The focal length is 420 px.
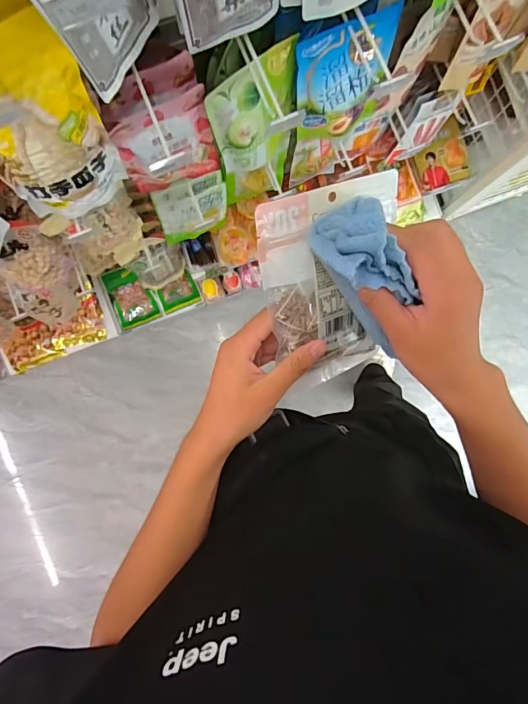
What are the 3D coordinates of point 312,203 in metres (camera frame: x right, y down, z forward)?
(0.036, -0.112, 0.313)

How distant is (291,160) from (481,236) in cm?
98.6

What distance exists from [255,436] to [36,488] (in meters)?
1.42

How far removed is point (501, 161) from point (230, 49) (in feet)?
3.06

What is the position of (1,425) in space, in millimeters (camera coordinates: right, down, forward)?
(-957, 267, 1534)

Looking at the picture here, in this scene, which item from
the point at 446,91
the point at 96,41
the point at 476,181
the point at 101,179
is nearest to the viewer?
the point at 96,41

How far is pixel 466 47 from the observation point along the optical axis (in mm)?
743

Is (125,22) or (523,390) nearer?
(125,22)

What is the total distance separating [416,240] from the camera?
0.30 m

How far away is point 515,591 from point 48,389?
156.4 centimetres

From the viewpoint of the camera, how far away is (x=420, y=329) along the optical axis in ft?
1.02

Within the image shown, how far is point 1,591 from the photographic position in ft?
4.85

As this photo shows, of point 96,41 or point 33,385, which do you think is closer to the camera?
point 96,41

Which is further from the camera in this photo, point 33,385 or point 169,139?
point 33,385

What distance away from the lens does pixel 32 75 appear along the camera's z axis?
1.550 feet

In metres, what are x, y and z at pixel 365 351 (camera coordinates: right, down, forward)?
(0.103, 0.000, 0.422)

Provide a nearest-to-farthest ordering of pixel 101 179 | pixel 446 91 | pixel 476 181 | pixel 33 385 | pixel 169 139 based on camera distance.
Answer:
pixel 101 179, pixel 169 139, pixel 446 91, pixel 476 181, pixel 33 385

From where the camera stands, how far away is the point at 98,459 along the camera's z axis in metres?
1.52

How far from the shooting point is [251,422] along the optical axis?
0.35 meters

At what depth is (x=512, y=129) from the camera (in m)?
1.13

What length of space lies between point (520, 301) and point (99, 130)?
5.353 feet

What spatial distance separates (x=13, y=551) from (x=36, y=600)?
8.11 inches

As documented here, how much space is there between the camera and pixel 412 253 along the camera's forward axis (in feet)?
0.97
